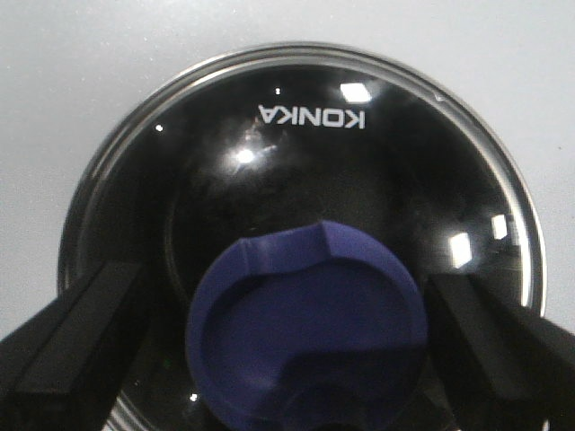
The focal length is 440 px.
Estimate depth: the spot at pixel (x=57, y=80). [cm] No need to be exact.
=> 25
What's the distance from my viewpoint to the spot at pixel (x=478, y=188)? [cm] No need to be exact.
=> 15
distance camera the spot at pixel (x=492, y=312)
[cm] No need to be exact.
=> 9
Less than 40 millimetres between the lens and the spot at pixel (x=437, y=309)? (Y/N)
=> N
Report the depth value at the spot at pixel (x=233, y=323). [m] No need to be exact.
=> 0.11
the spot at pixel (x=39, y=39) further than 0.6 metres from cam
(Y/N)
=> N
